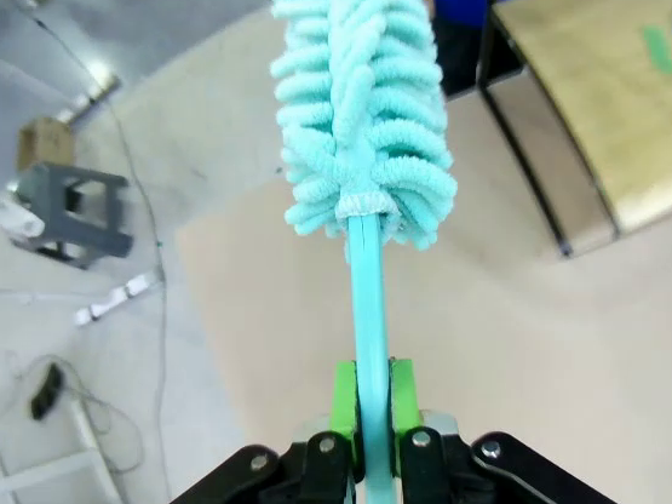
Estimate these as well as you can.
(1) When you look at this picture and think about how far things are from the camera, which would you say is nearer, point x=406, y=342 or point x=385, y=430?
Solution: point x=385, y=430
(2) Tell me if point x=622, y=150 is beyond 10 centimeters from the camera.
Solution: yes
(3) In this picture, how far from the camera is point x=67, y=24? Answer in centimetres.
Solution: approx. 194.9 centimeters
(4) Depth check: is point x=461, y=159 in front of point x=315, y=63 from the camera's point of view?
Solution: no
